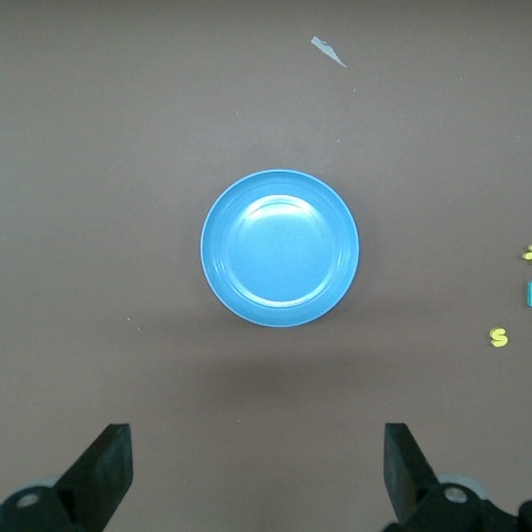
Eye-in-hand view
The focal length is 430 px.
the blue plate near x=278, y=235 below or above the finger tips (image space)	above
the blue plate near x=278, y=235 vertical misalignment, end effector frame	up: 7.3 cm
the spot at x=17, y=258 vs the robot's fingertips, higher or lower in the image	higher
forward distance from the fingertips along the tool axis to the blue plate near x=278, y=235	39.4 cm
